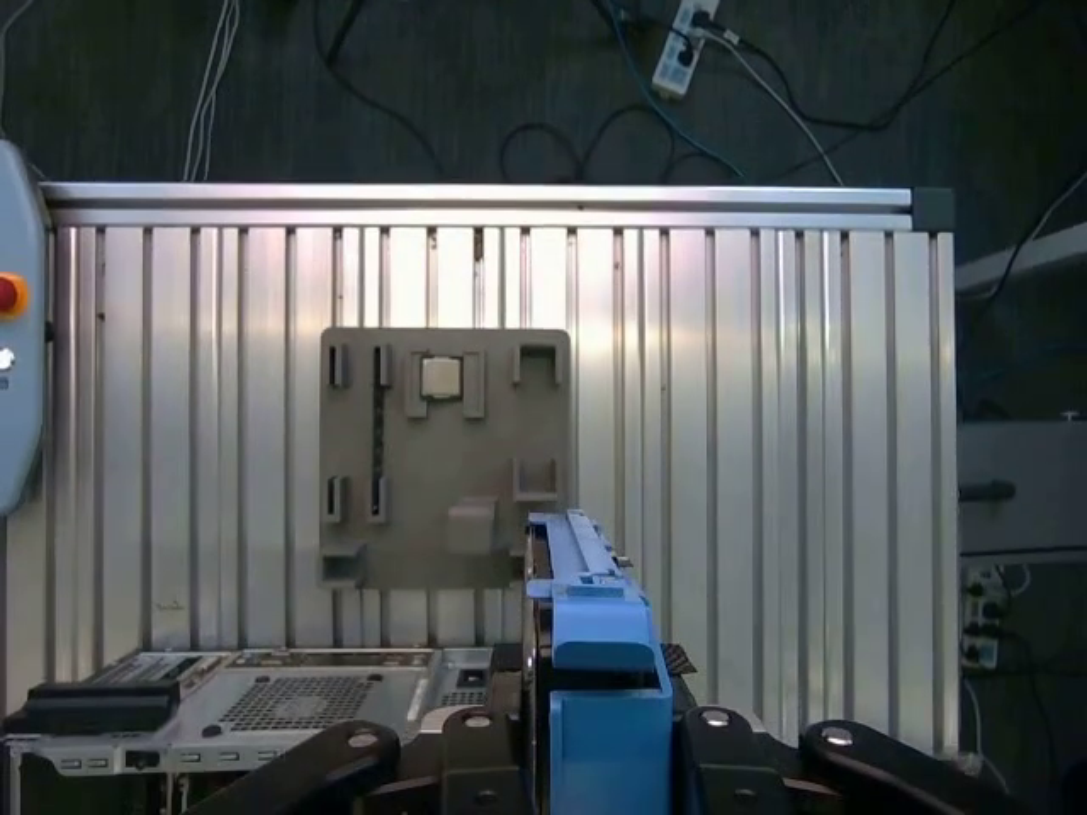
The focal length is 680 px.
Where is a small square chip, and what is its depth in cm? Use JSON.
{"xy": [444, 379], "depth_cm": 55.5}
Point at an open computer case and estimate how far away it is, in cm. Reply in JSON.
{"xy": [257, 696], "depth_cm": 45.5}
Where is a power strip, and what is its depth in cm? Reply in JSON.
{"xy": [688, 26], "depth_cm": 140.7}
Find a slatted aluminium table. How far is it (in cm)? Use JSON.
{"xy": [765, 427], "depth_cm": 58.0}
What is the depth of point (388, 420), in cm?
56.1
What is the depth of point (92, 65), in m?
1.408
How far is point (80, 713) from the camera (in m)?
0.409
